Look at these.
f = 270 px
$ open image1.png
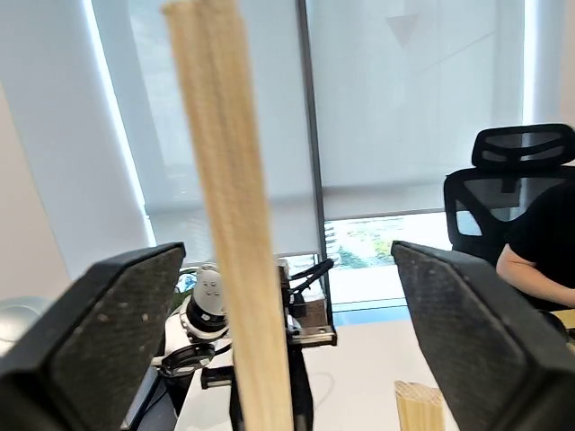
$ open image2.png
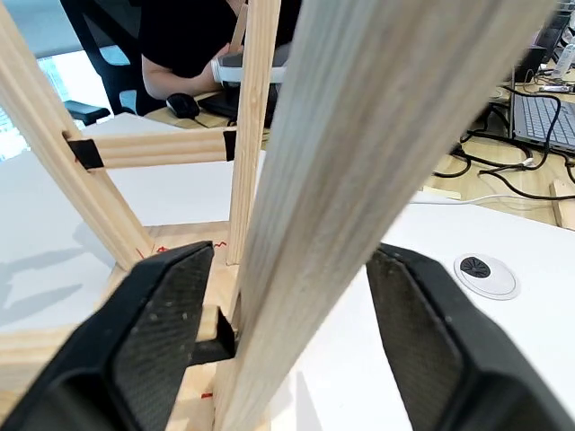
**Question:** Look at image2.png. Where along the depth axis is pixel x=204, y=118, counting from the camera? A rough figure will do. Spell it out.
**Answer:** Sixty-two centimetres.

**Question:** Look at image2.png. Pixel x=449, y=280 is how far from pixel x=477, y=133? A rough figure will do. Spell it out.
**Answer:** Sixty-two centimetres.

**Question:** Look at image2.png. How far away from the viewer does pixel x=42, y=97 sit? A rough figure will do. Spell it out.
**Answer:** Seventeen centimetres.

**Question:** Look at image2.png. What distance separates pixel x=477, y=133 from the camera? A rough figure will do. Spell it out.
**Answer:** Fifty-four centimetres.

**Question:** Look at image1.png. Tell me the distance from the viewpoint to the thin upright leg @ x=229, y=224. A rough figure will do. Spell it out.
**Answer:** Seven centimetres.

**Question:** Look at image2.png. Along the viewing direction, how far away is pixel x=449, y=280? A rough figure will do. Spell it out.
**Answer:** Seven centimetres.

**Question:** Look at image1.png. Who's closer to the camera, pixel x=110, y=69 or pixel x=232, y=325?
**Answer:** Pixel x=232, y=325.

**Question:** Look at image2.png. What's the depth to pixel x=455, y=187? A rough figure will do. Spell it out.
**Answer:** Forty centimetres.

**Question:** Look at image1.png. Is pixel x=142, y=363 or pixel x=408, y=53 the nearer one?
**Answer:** Pixel x=142, y=363.

